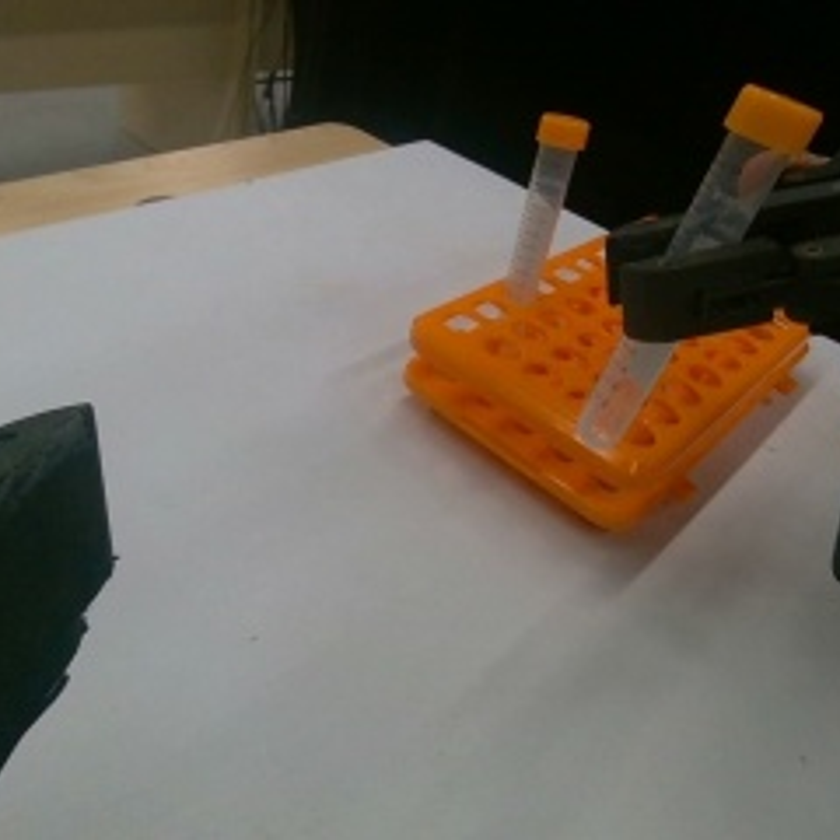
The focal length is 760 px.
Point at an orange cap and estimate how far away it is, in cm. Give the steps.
Pixel: (775, 120)
Endpoints: (737, 104), (810, 137)
Apparent span = sqrt((810 - 737)**2 + (137 - 104)**2) = 80 px
Physical span ~ 1.9 cm
Distance = focal length * physical span / apparent span = 760 * 1.9 / 80 = 18.1 cm
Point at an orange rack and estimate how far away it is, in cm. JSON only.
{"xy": [509, 358], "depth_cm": 34.0}
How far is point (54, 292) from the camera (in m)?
0.39
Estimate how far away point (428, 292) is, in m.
0.45
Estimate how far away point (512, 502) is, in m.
0.33
